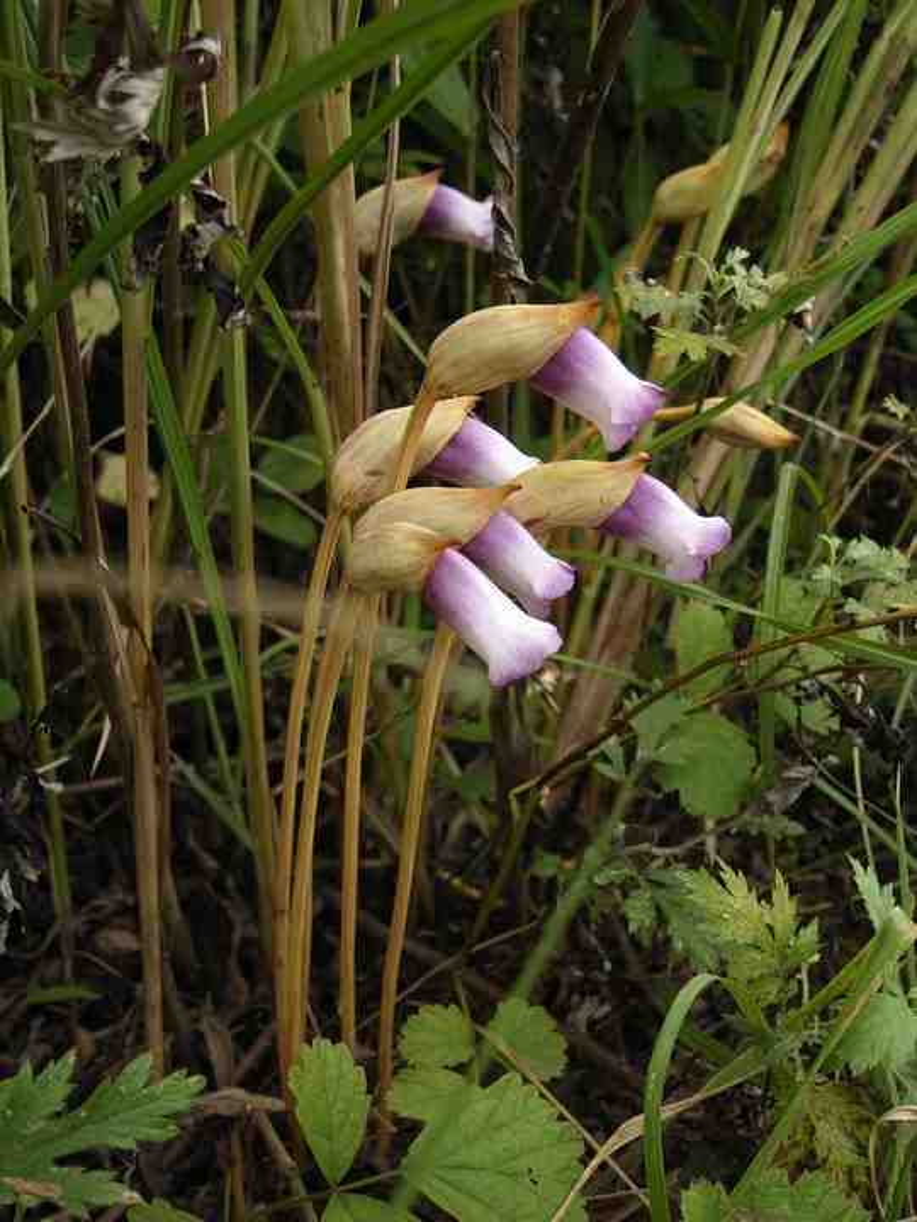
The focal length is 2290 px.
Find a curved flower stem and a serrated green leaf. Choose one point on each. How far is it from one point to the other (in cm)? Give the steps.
Curved flower stem: at (294, 754), depth ≈ 60.0 cm
Serrated green leaf: at (496, 1156), depth ≈ 58.5 cm
Gap in the image plane ≈ 11.5 cm
Depth gap = 60.0 − 58.5 = 1.5 cm
Distance = √(gap in the image plane² + depth gap²) = √(11.5² + 1.5²) = 11.6 cm
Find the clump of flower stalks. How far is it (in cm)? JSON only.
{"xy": [467, 542], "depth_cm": 56.6}
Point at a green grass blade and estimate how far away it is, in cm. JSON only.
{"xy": [194, 520], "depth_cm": 60.3}
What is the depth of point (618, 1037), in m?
0.722
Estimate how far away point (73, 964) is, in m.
0.746
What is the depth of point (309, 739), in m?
0.597
